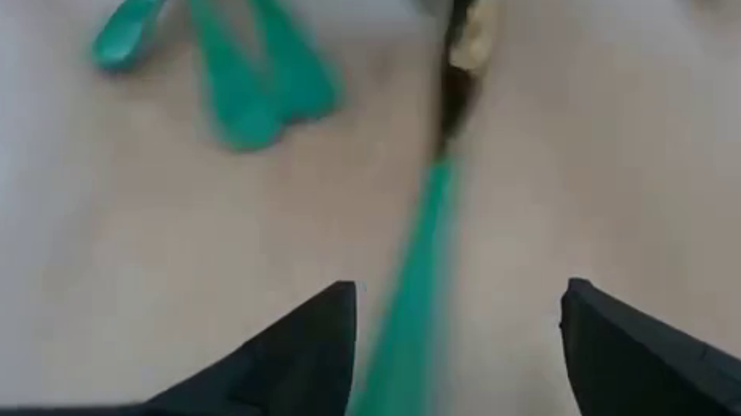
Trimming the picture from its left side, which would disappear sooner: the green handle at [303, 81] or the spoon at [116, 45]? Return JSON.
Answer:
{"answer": "the spoon"}
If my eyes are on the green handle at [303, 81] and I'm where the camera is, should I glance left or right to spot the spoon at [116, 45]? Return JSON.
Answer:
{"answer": "left"}
